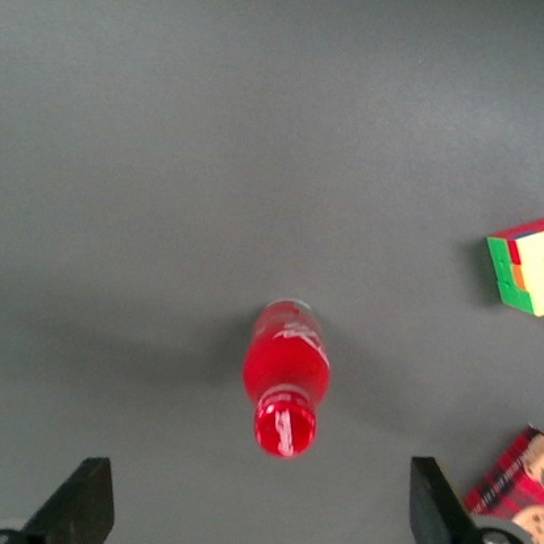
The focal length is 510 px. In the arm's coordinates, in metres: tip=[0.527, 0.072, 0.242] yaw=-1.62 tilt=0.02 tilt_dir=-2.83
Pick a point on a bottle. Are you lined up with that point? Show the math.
Bottle: pixel (286, 364)
Going straight down, the gripper lands at: (269, 356)
Gap right in the image: about 0.009 m
Gap up in the image: about -0.003 m
Image right, in the arm's axes = (cos(yaw), sin(yaw)) = (cos(-1.62), sin(-1.62)) = (-0.049, -0.999)
Image up, in the arm's axes = (-sin(yaw), cos(yaw)) = (0.999, -0.049)
Move = gap right * image right + gap up * image up = 0.009 * (-0.049, -0.999) + (-0.003) * (0.999, -0.049) = (-0.003, -0.009) m
New position = tip + move = (0.527, 0.072) + (-0.003, -0.009) = (0.524, 0.063) m
Length of the move = sqrt((-0.003)^2 + (-0.009)^2) = 0.009 m
Lined up (within 0.02 m)? 0.009 < 0.02, so yes
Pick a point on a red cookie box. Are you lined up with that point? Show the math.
Red cookie box: pixel (540, 486)
Going straight down, the gripper lands at: (269, 356)
Gap right in the image: about 0.205 m
Gap up in the image: about -0.136 m
Image right, in the arm's axes = (cos(yaw), sin(yaw)) = (cos(-1.62), sin(-1.62)) = (-0.049, -0.999)
Image up, in the arm's axes = (-sin(yaw), cos(yaw)) = (0.999, -0.049)
Move = gap right * image right + gap up * image up = 0.205 * (-0.049, -0.999) + (-0.136) * (0.999, -0.049) = (-0.146, -0.198) m
New position = tip + move = (0.527, 0.072) + (-0.146, -0.198) = (0.381, -0.126) m
Length of the move = sqrt((-0.146)^2 + (-0.198)^2) = 0.246 m
Lined up (within 0.02 m)? 0.246 >= 0.02, so no
